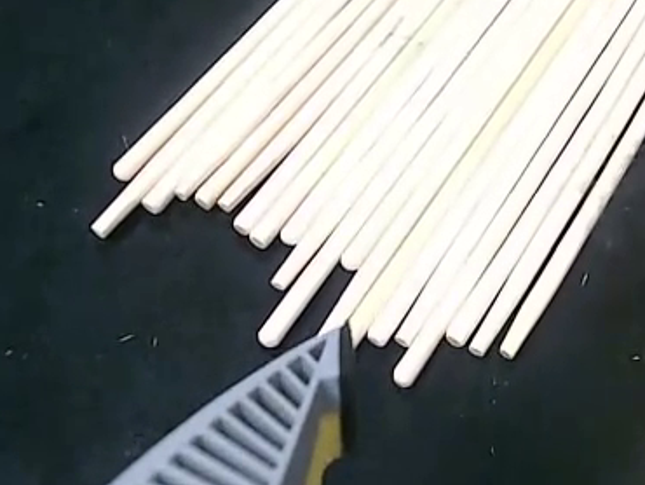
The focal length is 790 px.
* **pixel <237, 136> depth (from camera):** 22.0 centimeters
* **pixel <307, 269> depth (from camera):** 20.5 centimeters
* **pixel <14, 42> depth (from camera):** 23.2 centimeters
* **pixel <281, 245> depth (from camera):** 20.9 centimeters
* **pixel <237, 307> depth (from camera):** 20.3 centimeters
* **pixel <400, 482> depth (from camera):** 18.7 centimeters
